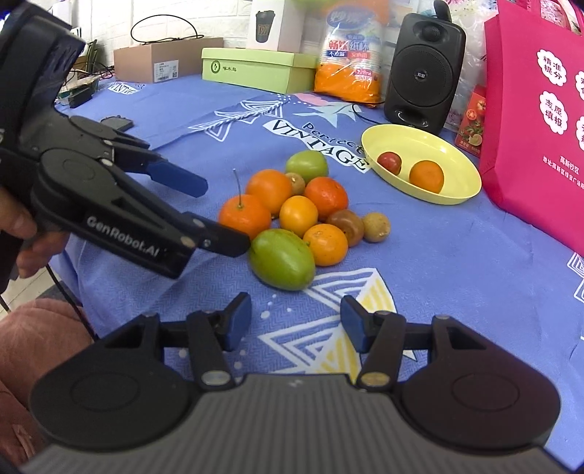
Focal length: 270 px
<question>Which one is closer up, the large green fruit at pixel (x=281, y=260) or pixel (x=122, y=112)?</question>
<answer>the large green fruit at pixel (x=281, y=260)</answer>
<question>Is the distance from the camera to pixel (x=402, y=240) greater than the distance to pixel (x=425, y=287)? Yes or no?</question>
<answer>yes</answer>
<question>I'd like the distance from the camera to pixel (x=335, y=124). Use mm.</question>
<answer>approximately 427 mm</answer>
<question>Give the depth of pixel (x=427, y=57) relative to the camera. Use mm.</question>
<answer>approximately 362 mm</answer>
<question>the depth at pixel (x=275, y=413) in mm?</question>
<answer>approximately 47 mm</answer>
<question>what depth is pixel (x=216, y=220) at
Use mm.</question>
<answer>approximately 238 mm</answer>
